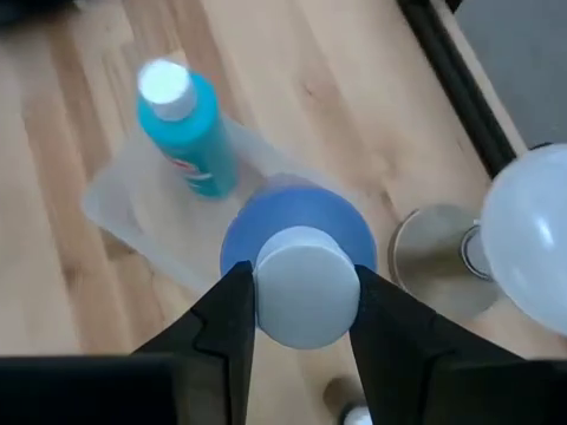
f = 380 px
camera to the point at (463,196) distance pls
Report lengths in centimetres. 36.0 centimetres from the camera.
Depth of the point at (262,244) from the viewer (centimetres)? Close to 11.3 centimetres.
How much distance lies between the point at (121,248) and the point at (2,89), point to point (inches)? 8.5 inches or so.
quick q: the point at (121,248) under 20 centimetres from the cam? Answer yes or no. No
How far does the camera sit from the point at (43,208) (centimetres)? It's about 35.4 centimetres away.
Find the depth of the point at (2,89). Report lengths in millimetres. It's about 381 millimetres away.
